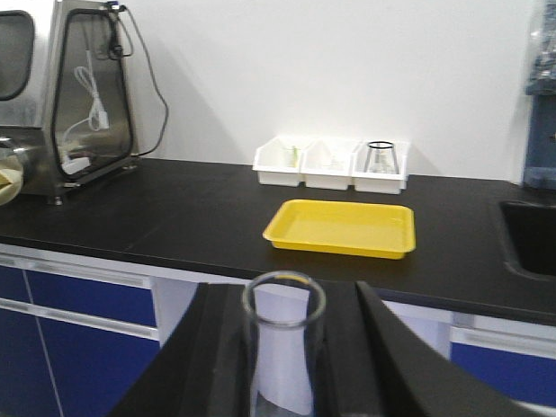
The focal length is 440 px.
The photo places the spot at pixel <183, 228> at a depth of 1.15 m.
The photo places the spot at pixel <387, 260> at a depth of 0.96 m.
Of the spot at pixel <79, 125> and the spot at pixel <169, 220>, the lower depth value goes to the spot at pixel <169, 220>.
The distance between the lens and the spot at pixel <379, 137> is 1.51 m.
